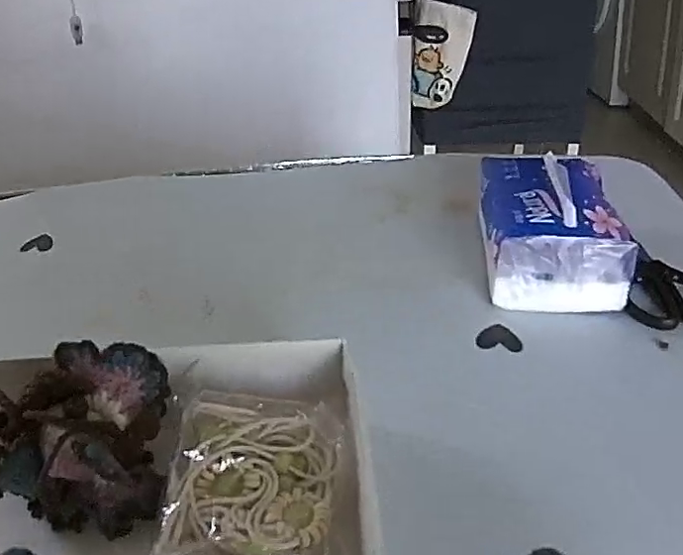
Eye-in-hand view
Judging by depth only, is the surface at column 61, row 121 nearer to the viewer than the surface at column 590, row 432? Answer yes or no. no
Depth reading at the surface at column 275, row 520? Use a full sentence. Judging by eye, the surface at column 275, row 520 is 29.0 centimetres from the camera.
distance from camera to the surface at column 608, row 241? Use a full sentence. The photo places the surface at column 608, row 241 at a depth of 42.4 centimetres.
the surface at column 320, row 303 further from lens than the surface at column 339, row 509
Answer yes or no. yes
Determine whether the surface at column 390, row 503 is located at a distance greater than 20 centimetres from the camera. Answer yes or no. yes
How far is the surface at column 320, row 303 to the surface at column 590, row 432? Use a full sentence. The Euclidean distance from the surface at column 320, row 303 to the surface at column 590, row 432 measures 18.8 centimetres.
